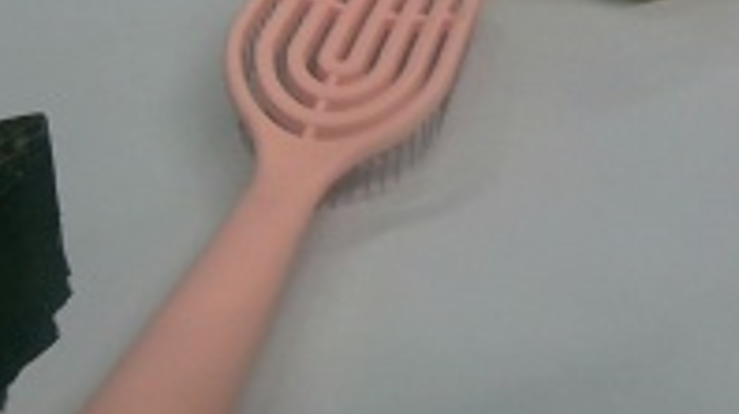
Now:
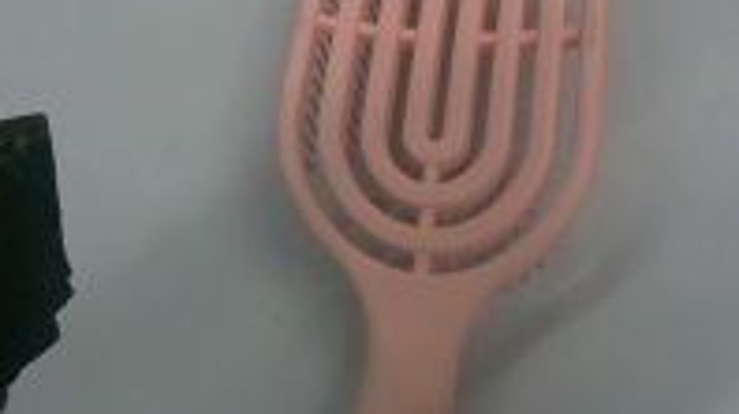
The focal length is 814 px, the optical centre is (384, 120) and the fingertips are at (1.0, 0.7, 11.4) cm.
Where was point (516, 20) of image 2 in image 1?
[416, 9]
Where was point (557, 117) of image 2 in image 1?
[427, 61]
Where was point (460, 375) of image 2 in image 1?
[315, 215]
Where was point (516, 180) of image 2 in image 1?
[387, 92]
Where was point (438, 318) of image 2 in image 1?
[310, 165]
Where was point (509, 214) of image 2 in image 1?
[379, 107]
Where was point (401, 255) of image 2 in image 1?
[297, 125]
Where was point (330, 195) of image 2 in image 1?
[254, 85]
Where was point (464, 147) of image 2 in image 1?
[359, 68]
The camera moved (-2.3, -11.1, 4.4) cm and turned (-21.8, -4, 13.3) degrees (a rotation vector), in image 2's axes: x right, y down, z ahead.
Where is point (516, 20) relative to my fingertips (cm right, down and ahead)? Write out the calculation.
Match in image 1: (416, 9)
Lens distortion: small
Without the rotation = (416, 9) rotated by (21.8, 4, -13.3) degrees = (412, -353)
Disparity in y = -353 - 20 = -373 px
Pixels from centre = -353 - 120 = -473 px
Depth = (focal length · move down - pixels from centre · move ahead) / disparity = (814 · (-11.1) - (-473) · 4.4) / (-373) = (-9035.4 - (-2081.2)) / (-373) = -6954.2 / (-373) = 18.6 cm
Right of the camera = (x - centre x) · depth / focal length = (516 - 384) · 18.6 / 814 = 3.0 cm
Down from the camera = (y - centre y) · depth / focal length = (20 - 120) · 18.6 / 814 = -2.3 cm
From the fingertips = (right, down, depth) - fingertips = (3.0, -2.3, 18.6) - (1.0, 0.7, 11.4) = (2.0, -3.0, 7.2) cm
Would closing now pinch that exact spot? no
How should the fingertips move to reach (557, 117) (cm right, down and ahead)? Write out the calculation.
Match in image 1: (427, 61)
Lens distortion: small
Without the rotation = (427, 61) rotated by (21.8, 4, -13.3) degrees = (437, -292)
Disparity in y = -292 - 117 = -409 px
Pixels from centre = -292 - 120 = -412 px
Depth = (focal length · move down - pixels from centre · move ahead) / disparity = (814 · (-11.1) - (-412) · 4.4) / (-409) = (-9035.4 - (-1812.8)) / (-409) = -7222.6 / (-409) = 17.7 cm
Right of the camera = (x - centre x) · depth / focal length = (557 - 384) · 17.7 / 814 = 3.8 cm
Down from the camera = (y - centre y) · depth / focal length = (117 - 120) · 17.7 / 814 = -0.1 cm
From the fingertips = (right, down, depth) - fingertips = (3.8, -0.1, 17.7) - (1.0, 0.7, 11.4) = (2.8, -0.8, 6.3) cm
Would closing now pinch that exact spot? no
